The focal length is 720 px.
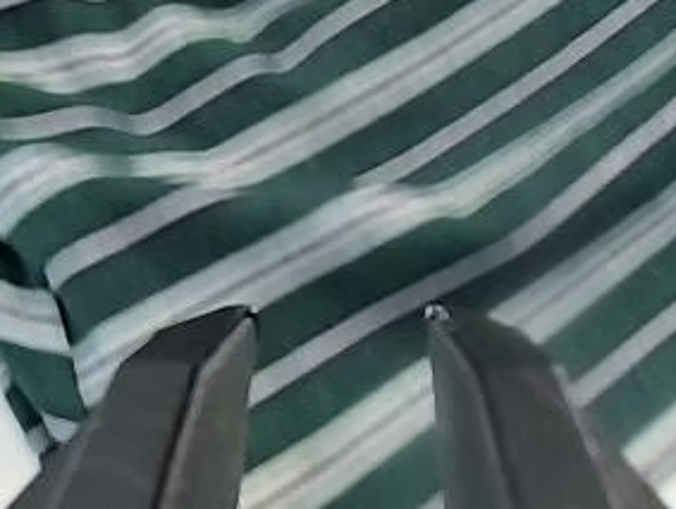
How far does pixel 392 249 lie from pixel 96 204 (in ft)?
0.22

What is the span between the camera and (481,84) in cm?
18.6

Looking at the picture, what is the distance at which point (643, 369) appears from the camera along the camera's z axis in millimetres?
163

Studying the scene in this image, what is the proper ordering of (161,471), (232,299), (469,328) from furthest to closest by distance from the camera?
(232,299) → (469,328) → (161,471)

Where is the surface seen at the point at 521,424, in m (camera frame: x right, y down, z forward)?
(0.017, 0.016, 0.067)

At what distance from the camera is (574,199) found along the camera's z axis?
174 mm

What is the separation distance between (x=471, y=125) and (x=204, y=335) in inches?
4.71

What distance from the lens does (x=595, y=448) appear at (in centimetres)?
6.6

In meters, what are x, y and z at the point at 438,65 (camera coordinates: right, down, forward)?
(0.026, -0.049, 0.187)

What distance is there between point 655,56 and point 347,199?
0.09 metres

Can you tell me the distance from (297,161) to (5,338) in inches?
3.00

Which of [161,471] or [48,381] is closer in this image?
[161,471]

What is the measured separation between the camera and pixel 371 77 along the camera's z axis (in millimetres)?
183

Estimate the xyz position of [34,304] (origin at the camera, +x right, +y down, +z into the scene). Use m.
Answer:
(-0.068, 0.011, 0.160)

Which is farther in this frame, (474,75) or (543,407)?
(474,75)

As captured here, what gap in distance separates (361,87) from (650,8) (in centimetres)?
8.4

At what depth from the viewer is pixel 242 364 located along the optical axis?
0.09 m

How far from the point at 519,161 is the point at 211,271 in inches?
3.15

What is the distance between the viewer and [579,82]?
0.613ft

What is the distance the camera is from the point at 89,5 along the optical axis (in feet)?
0.59

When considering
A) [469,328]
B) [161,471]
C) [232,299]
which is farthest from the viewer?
[232,299]

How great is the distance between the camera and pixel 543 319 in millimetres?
164

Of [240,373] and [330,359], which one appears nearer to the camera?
[240,373]
